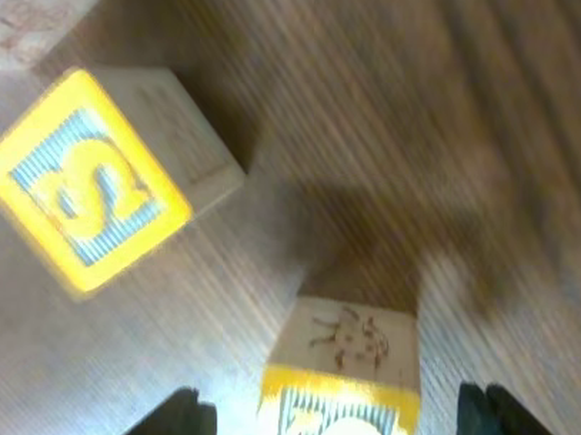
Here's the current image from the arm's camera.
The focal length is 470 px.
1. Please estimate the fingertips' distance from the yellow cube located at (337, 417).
My estimate: 11 mm.
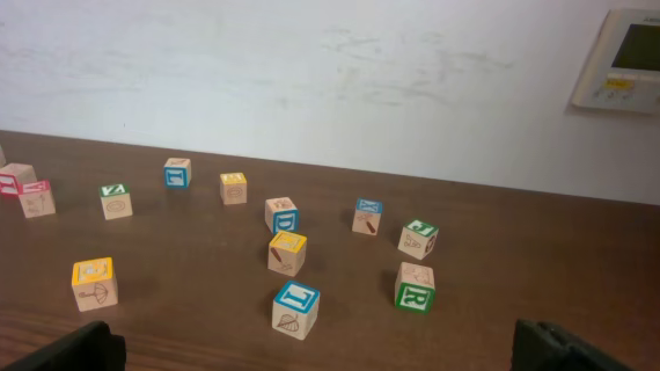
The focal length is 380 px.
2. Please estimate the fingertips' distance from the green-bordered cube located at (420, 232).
My estimate: 353 mm.
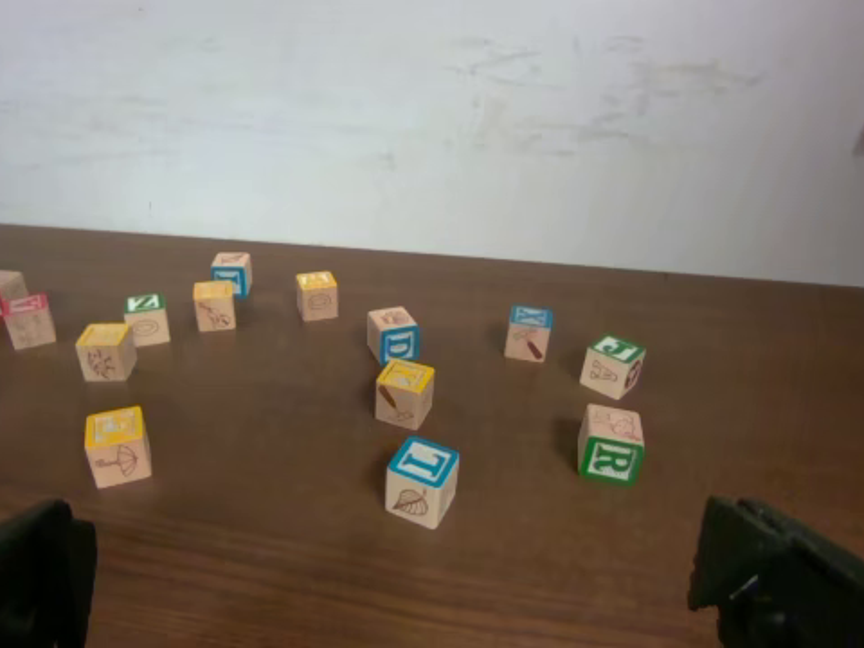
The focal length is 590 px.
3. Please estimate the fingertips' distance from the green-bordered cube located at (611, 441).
My estimate: 279 mm.
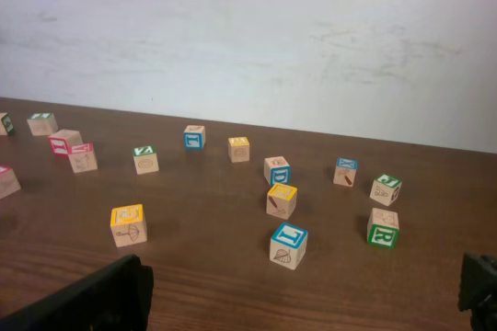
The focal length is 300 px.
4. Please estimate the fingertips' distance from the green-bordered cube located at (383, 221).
My estimate: 278 mm.
